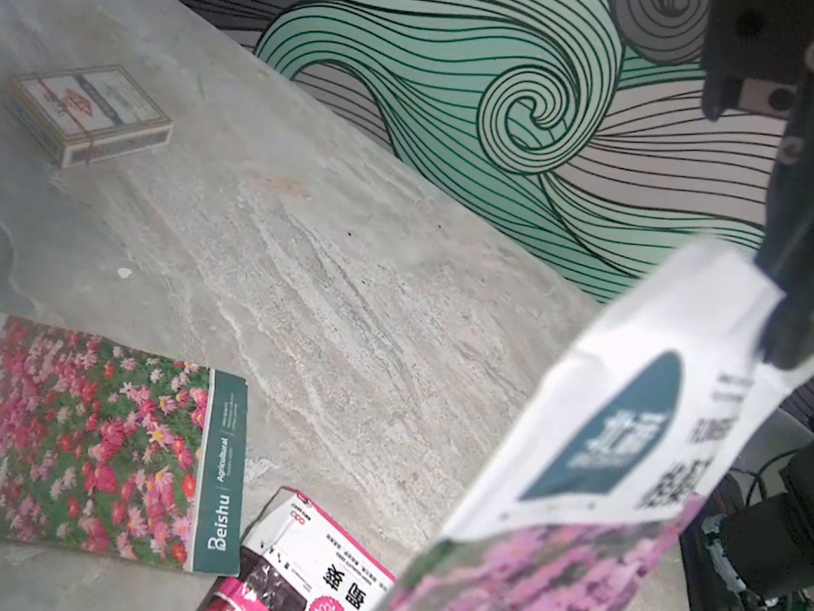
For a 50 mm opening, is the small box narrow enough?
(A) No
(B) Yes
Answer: A
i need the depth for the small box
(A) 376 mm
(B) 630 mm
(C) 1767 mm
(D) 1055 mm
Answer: A
